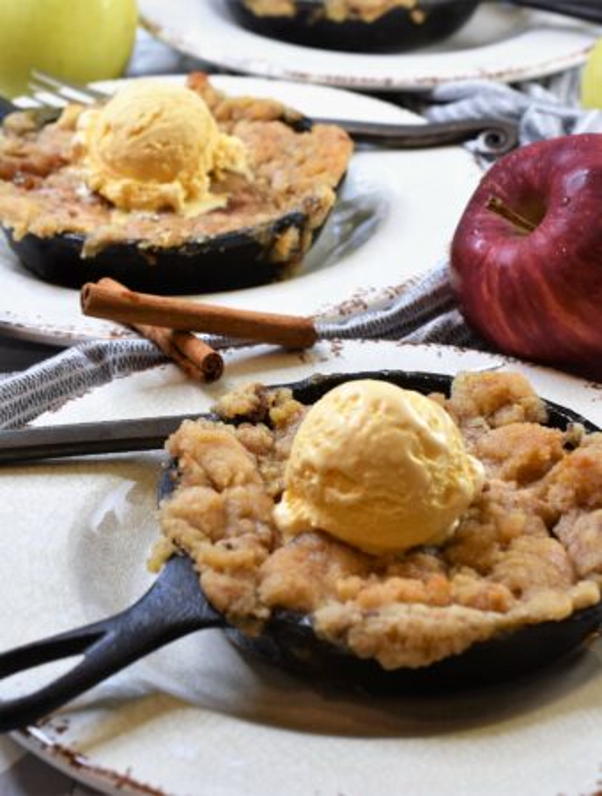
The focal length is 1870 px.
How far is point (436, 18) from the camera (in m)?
0.903
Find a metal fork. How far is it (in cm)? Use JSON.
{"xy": [360, 131], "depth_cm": 77.2}
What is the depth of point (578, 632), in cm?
46.4
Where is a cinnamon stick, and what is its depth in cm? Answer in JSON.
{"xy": [195, 317], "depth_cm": 59.2}
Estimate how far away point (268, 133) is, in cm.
73.3
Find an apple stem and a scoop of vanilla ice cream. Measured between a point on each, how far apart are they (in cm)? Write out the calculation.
Apple stem: pixel (509, 214), depth ≈ 62.7 cm
Scoop of vanilla ice cream: pixel (378, 469), depth ≈ 47.8 cm
Offset in the image plane ≈ 9.4 cm
Depth offset = 62.7 - 47.8 = 14.9 cm
Total distance = sqrt(offset in the image plane^2 + depth offset^2) = sqrt(9.4^2 + 14.9^2) = 17.6 cm
